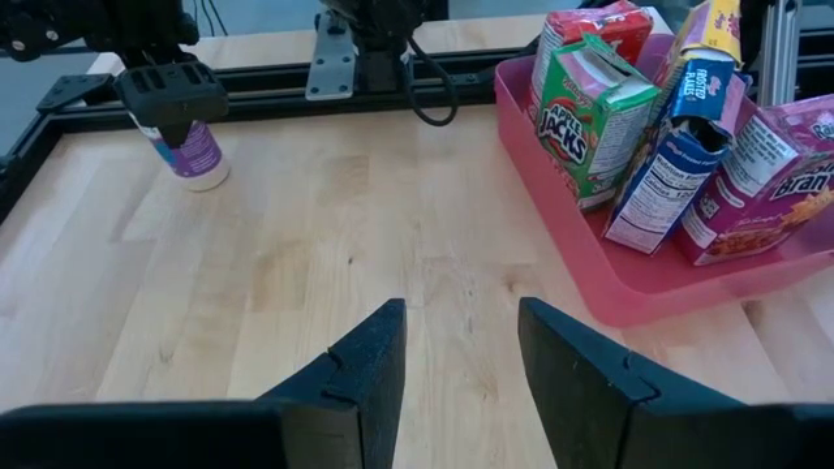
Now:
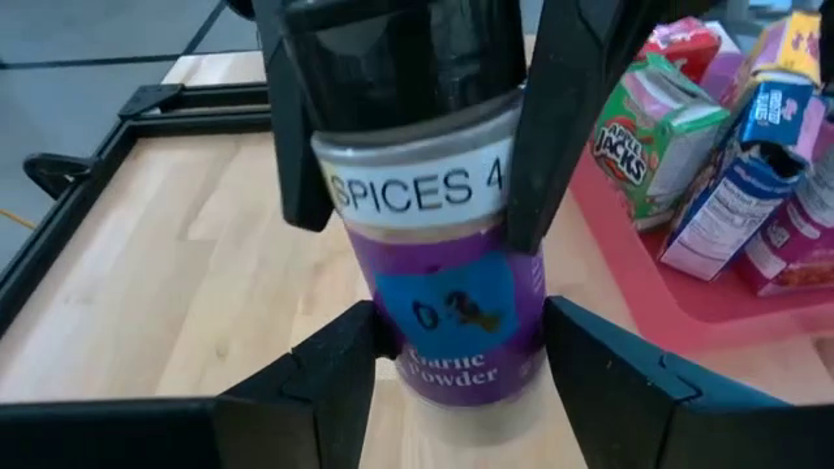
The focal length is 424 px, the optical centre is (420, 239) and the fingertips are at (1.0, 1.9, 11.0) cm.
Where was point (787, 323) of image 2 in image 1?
[719, 290]
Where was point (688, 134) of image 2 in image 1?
[623, 112]
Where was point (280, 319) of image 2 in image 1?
[228, 318]
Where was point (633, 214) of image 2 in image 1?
[578, 192]
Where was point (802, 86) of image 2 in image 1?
[724, 63]
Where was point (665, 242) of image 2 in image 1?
[609, 219]
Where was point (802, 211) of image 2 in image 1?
[728, 183]
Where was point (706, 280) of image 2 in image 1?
[648, 253]
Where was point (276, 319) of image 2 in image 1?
[224, 318]
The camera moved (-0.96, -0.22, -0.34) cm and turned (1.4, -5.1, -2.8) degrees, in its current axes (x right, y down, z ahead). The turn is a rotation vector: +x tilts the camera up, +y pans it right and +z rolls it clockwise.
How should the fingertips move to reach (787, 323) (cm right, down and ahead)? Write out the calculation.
Same point in image 1: (719, 290)
Lens distortion: small, but there's too little parallax to triangulate reliably
Depth ≈ 24.5 cm
Right of the camera ≈ 21.6 cm
Down from the camera ≈ 5.0 cm
From the fingertips = (right, down, depth) − fingertips = (21.6, 5.0, 24.5) − (1.0, 1.9, 11.0) = (20.6, 3.1, 13.5) cm
Would closing now pinch that exact spot? no
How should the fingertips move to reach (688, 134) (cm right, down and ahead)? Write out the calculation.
Same point in image 1: (623, 112)
Lens distortion: small, but there's too little parallax to triangulate reliably
Depth ≈ 24.5 cm
Right of the camera ≈ 15.7 cm
Down from the camera ≈ -6.1 cm
From the fingertips = (right, down, depth) − fingertips = (15.7, -6.1, 24.5) − (1.0, 1.9, 11.0) = (14.7, -8.0, 13.5) cm
Would closing now pinch that exact spot? no
